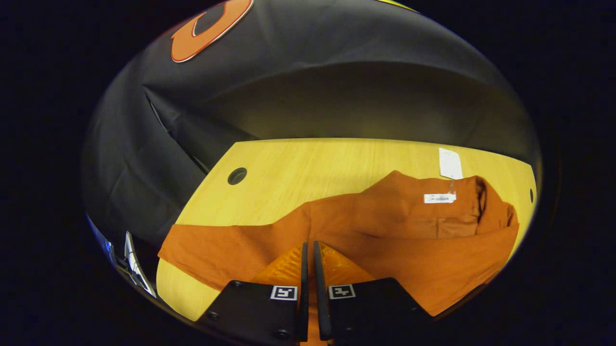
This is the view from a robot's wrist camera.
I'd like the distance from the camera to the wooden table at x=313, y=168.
28.5 centimetres or so.
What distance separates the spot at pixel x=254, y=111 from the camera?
Depth: 29.4 centimetres.
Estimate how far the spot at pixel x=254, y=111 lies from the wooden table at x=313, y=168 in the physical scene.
About 19.2 centimetres apart.
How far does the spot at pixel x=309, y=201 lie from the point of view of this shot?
Roughly 23.2 centimetres.
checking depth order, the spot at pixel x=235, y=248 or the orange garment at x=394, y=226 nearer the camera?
The orange garment at x=394, y=226 is closer to the camera.
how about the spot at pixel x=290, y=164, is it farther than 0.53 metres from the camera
No
